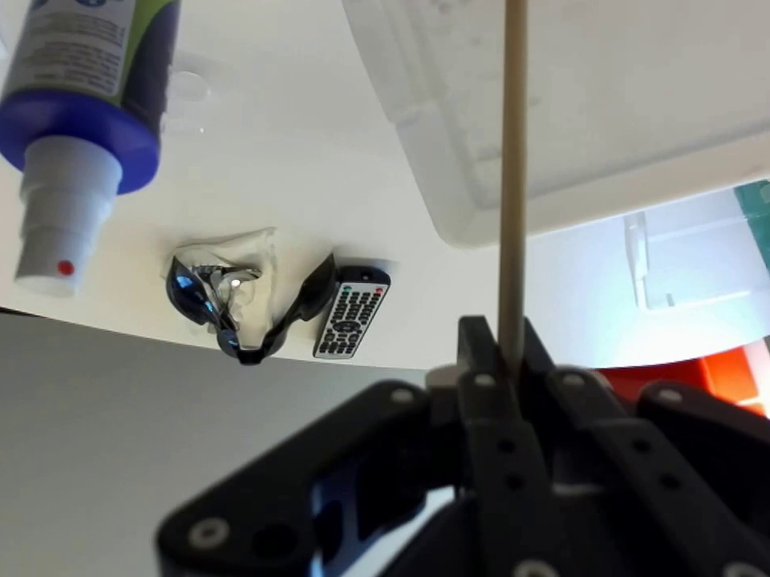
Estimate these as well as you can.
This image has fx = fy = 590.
Q: From where this photo was taken, how far away is the plastic lid at column 72, row 169? (Unit: cm)
A: Estimated at 18.2 cm.
Q: How long does the plastic lid at column 72, row 169 measure from end to end? (Unit: cm)
A: Roughly 5.0 cm at its longest.
